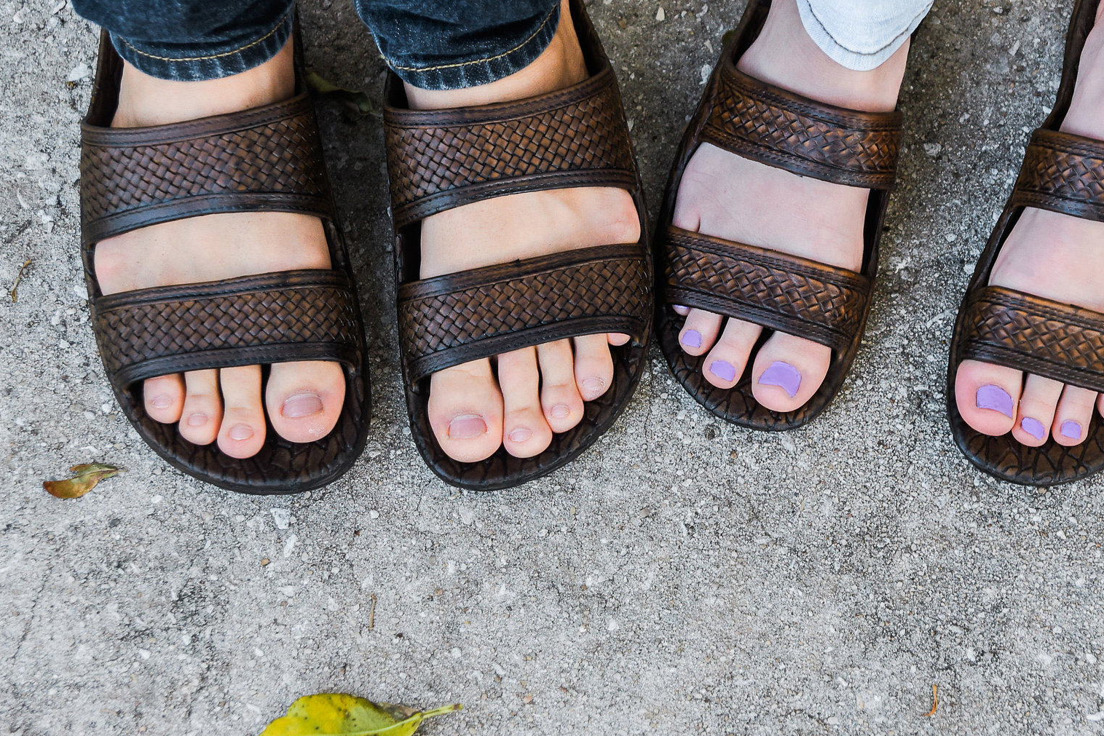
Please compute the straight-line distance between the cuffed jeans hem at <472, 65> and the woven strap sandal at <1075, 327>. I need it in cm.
26.9 centimeters
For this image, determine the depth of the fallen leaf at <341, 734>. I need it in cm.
51.9 centimeters
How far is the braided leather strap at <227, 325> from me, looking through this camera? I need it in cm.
49.4 centimeters
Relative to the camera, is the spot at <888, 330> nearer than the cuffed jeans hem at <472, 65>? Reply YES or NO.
NO
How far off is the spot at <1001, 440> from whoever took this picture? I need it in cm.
52.9 centimeters
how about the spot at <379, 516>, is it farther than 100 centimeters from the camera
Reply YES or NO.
NO
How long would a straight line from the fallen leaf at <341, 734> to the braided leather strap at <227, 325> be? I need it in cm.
18.2 centimeters
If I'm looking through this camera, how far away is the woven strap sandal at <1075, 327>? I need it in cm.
50.7 centimeters
